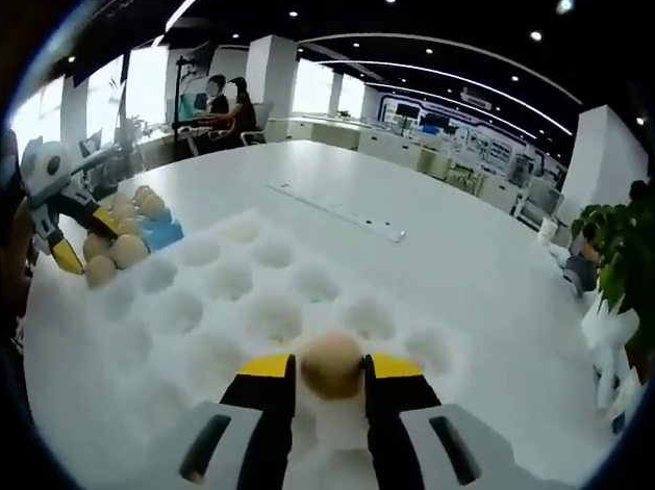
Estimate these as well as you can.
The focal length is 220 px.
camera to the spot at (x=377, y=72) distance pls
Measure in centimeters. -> roughly 477.0 centimeters
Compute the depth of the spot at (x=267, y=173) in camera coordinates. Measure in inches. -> roughly 19.9 inches
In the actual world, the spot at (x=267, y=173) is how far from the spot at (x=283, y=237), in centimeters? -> roughly 34.3 centimeters
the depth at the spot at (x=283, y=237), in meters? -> roughly 0.226 meters
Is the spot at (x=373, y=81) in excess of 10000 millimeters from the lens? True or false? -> false
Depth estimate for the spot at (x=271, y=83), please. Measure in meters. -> roughly 3.164 meters
